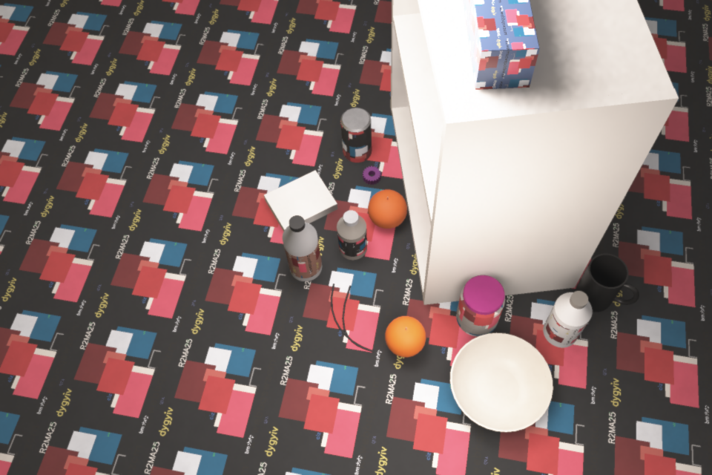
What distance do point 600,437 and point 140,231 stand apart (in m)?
1.03

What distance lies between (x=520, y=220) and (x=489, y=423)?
1.281 ft

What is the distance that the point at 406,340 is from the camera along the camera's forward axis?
4.471ft

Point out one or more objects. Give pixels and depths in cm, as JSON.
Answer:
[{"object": "bowl", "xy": [501, 382], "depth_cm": 138.3}, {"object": "jar", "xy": [480, 305], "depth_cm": 133.5}]

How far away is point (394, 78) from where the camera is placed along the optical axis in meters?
1.61

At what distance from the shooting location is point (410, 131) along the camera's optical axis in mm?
1663

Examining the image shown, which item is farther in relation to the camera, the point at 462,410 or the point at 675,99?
the point at 462,410

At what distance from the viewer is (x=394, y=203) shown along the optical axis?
150.2 cm

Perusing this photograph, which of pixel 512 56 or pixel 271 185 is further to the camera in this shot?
pixel 271 185

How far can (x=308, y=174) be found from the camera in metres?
1.60

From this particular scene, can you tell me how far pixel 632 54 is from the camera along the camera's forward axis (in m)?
1.00

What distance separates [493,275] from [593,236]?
0.664ft

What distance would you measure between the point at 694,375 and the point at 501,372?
0.37 m

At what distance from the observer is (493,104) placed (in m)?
0.96

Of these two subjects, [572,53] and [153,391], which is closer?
[572,53]

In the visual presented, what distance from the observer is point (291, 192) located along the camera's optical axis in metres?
1.58

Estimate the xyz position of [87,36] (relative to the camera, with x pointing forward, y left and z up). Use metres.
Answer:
(1.864, 0.693, 0.518)

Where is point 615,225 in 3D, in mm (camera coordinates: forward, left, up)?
(1546, -555, 26)
